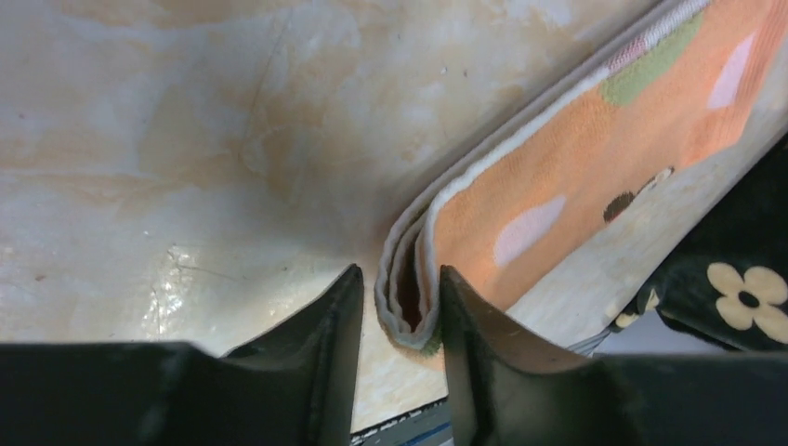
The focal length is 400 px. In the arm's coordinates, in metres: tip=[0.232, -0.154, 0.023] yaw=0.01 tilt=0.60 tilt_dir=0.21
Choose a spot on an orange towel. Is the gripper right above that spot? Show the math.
Orange towel: pixel (655, 111)
Spot straight below the gripper: (400, 275)
Error right in the picture ≈ 0.149 m
Error up in the picture ≈ 0.023 m
Picture right, in the arm's axes = (cos(yaw), sin(yaw)) = (cos(0.01), sin(0.01)) = (1.000, 0.010)
Picture up, in the arm's axes = (-sin(yaw), cos(yaw)) = (-0.010, 1.000)
Move = error right × picture right + error up × picture up = 0.149 × (1.000, 0.010) + 0.023 × (-0.010, 1.000) = (0.149, 0.024) m
Target = tip + move = (0.232, -0.154) + (0.149, 0.024) = (0.381, -0.130) m
Length of the move = √(0.149² + 0.024²) = 0.151 m
Lined up (within 0.02 m)? 0.151 ≥ 0.02, so no
